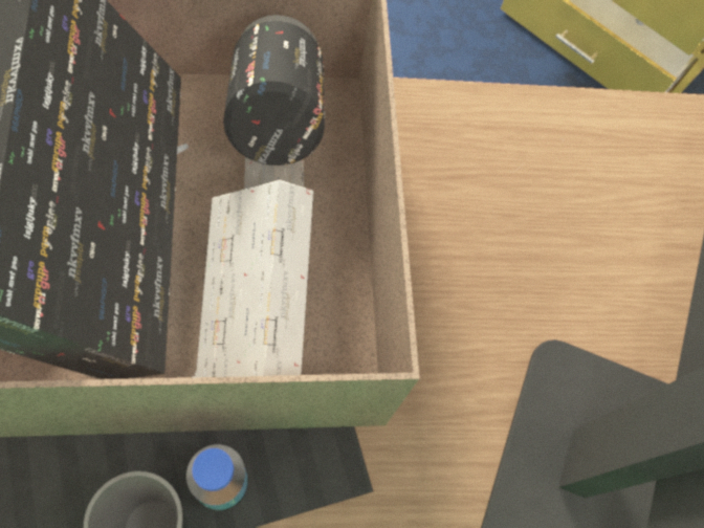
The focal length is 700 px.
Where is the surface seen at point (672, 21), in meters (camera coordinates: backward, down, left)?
(-1.435, -0.501, -0.661)

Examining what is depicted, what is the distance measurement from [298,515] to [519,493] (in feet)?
0.65

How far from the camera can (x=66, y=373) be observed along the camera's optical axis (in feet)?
2.07

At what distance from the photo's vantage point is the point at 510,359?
68.2cm

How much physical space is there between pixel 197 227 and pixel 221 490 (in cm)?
27.8

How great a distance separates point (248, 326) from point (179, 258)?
0.17 metres

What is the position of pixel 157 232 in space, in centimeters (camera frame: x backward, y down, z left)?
(-57.4, -2.6, 16.0)

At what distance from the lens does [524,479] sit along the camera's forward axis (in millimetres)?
626

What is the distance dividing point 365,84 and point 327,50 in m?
0.06

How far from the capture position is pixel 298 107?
1.908 ft

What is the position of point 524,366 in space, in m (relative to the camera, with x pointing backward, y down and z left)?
(-0.681, 0.100, -0.169)

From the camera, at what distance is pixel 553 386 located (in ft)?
2.18

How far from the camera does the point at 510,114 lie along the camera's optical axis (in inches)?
31.65

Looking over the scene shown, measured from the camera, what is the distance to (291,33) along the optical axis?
0.63 m

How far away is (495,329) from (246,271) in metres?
0.27

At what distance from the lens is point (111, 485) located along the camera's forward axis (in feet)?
1.71

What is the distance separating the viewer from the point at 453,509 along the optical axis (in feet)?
2.03
